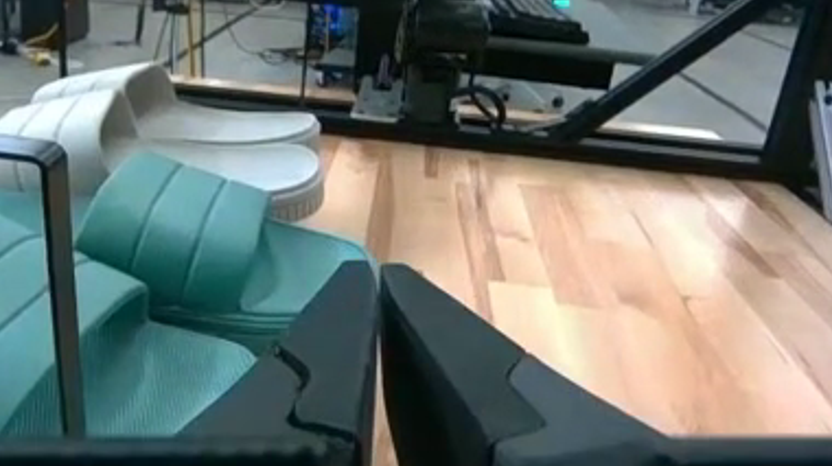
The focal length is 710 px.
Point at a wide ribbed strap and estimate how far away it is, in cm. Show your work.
Pixel: (171, 226)
Endpoints: (90, 207), (250, 262)
Apparent size = sqrt((250 - 90)^2 + (262 - 207)^2) = 169 px
Actual size ≈ 8.3 cm
Distance from the camera = focal length * actual size / apparent size = 710 * 8.3 / 169 = 34.9 cm
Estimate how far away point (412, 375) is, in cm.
8.2
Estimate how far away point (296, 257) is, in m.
0.388
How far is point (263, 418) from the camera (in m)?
0.061
